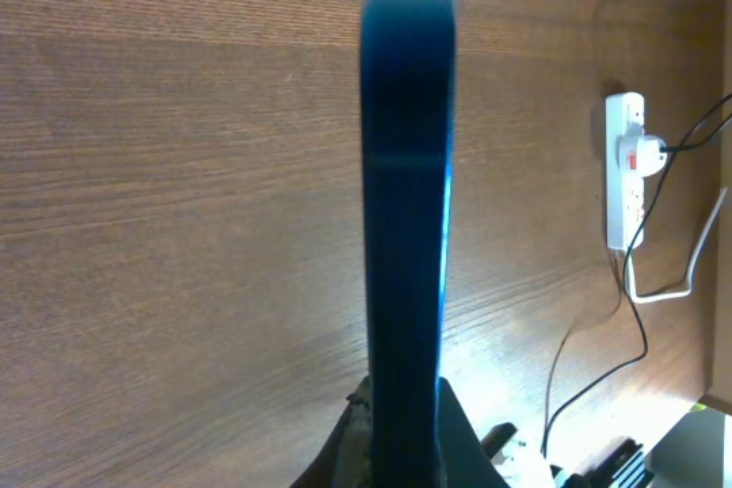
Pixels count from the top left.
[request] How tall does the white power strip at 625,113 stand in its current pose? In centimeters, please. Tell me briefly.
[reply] Its top is 2.7 centimetres up.
